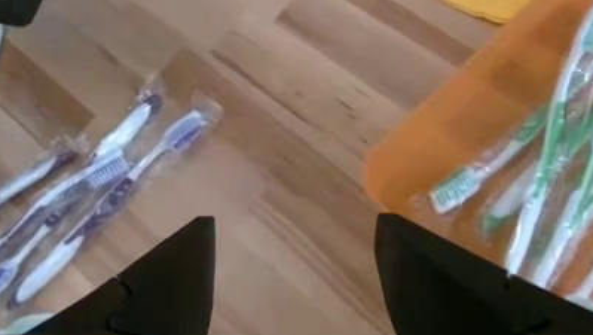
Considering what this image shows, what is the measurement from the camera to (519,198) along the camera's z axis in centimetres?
28.8

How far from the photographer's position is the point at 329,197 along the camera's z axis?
1.028 feet

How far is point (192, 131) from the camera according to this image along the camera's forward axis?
0.33m

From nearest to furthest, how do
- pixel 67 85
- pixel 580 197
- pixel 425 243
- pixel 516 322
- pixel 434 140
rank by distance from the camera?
pixel 516 322 → pixel 425 243 → pixel 580 197 → pixel 434 140 → pixel 67 85

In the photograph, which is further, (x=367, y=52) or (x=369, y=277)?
(x=367, y=52)

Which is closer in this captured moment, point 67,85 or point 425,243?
point 425,243

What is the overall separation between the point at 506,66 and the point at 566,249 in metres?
0.12

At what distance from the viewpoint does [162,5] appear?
1.179 ft

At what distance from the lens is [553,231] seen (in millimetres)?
280

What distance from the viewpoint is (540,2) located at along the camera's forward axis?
288mm

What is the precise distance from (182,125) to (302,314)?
0.15 metres

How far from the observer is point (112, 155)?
0.33 m

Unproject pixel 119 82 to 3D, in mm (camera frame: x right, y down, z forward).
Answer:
(-133, -63, 348)

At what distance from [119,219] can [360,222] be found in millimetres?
162

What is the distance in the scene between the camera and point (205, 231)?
95mm

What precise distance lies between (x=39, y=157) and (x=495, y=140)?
0.32 metres

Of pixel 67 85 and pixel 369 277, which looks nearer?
pixel 369 277

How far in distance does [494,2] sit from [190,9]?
214 mm

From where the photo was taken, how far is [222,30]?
0.35 meters

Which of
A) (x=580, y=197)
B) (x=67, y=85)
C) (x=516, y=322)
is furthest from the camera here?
(x=67, y=85)

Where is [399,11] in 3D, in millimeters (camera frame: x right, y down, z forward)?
(71, -109, 338)

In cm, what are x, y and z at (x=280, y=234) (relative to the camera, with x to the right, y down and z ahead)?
(-1.1, 4.3, 31.1)

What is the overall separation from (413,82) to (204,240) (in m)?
0.26
